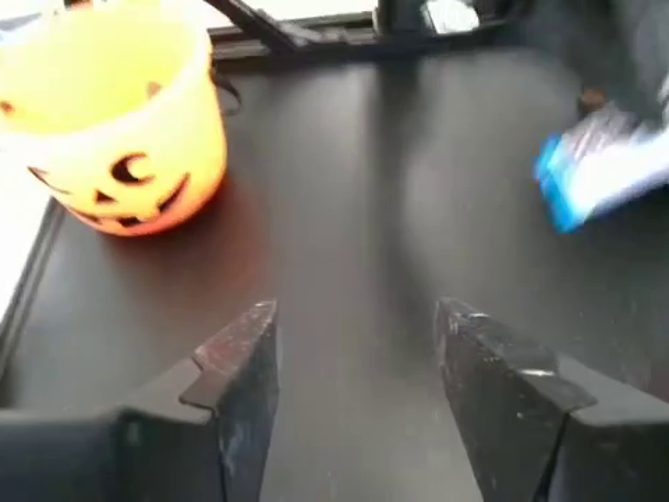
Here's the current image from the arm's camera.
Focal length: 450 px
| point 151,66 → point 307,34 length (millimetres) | 200 |
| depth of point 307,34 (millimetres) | 518 |
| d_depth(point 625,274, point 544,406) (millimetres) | 288 |
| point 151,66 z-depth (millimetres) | 392 |
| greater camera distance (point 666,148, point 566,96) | point 566,96 |
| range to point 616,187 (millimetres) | 172 |
